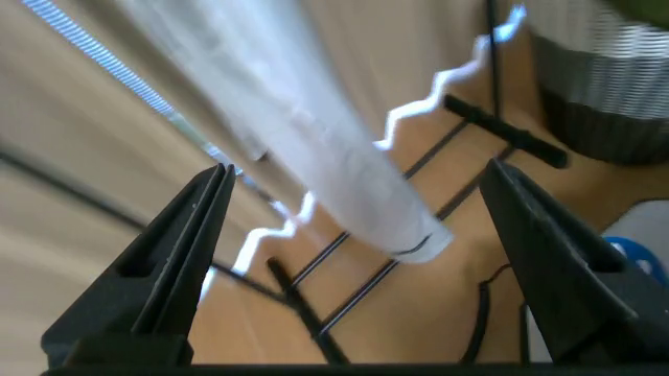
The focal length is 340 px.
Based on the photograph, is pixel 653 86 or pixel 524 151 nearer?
pixel 653 86

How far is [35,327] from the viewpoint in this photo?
2.469 feet

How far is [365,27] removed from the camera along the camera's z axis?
0.746 meters

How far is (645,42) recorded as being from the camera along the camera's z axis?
52.6 cm

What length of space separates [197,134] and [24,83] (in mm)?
265

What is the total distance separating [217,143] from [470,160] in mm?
637

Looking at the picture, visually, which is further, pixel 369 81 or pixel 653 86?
pixel 369 81

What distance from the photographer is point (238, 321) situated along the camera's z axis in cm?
91.3

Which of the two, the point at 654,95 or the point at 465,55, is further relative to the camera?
the point at 465,55

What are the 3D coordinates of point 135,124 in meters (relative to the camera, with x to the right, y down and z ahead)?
(-0.361, -0.114, 0.612)

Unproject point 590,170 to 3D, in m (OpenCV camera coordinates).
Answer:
(0.613, -0.039, 0.791)

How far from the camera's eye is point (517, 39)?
1.055m

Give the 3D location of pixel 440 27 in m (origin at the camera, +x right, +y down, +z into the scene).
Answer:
(0.274, -0.404, 0.848)

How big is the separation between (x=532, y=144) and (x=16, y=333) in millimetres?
1293

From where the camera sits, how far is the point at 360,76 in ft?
2.700

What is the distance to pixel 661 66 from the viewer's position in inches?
21.61

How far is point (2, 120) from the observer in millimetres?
511

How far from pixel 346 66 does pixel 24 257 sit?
2.522 ft

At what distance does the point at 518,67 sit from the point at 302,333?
982 mm

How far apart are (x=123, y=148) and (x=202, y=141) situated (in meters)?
0.143

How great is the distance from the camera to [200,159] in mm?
716
